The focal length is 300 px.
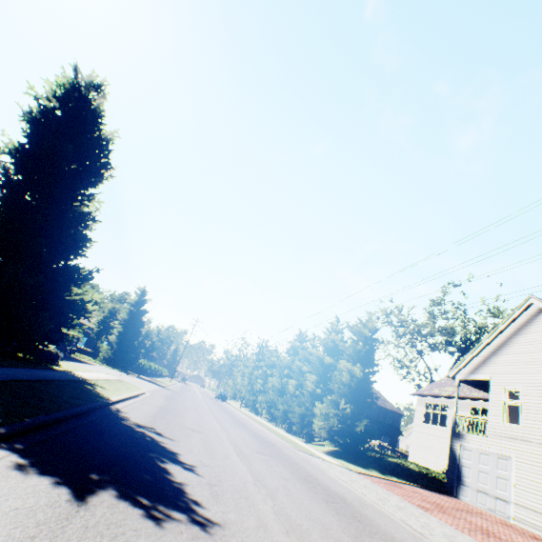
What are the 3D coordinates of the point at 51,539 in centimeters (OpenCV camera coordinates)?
(-190, 234, 253)

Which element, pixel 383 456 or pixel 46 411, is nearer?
pixel 46 411

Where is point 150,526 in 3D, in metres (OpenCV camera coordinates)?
(-1.37, 2.89, 3.30)

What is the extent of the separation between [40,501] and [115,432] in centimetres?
409

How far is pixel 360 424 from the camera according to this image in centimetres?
2306

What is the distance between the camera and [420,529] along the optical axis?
25.9 feet

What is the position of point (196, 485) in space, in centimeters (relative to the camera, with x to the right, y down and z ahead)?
(-131, 378, 518)

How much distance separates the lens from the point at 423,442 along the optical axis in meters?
26.6

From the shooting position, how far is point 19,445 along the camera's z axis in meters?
4.25

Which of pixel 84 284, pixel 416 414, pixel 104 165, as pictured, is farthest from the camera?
pixel 416 414

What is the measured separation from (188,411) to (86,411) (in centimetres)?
1009

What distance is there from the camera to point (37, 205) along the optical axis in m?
14.3

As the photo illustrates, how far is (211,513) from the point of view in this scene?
4224mm

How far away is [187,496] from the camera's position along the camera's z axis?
453cm

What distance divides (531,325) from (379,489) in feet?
40.3

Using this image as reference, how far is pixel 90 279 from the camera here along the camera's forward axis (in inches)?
566

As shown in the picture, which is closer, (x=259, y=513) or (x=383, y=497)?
(x=259, y=513)

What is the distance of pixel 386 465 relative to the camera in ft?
64.9

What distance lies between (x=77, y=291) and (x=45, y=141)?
24.4 feet

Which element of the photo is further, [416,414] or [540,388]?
[416,414]

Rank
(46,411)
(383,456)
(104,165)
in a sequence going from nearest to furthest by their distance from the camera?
(46,411)
(104,165)
(383,456)

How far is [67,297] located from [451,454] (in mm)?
23383

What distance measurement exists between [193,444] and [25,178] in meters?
14.0
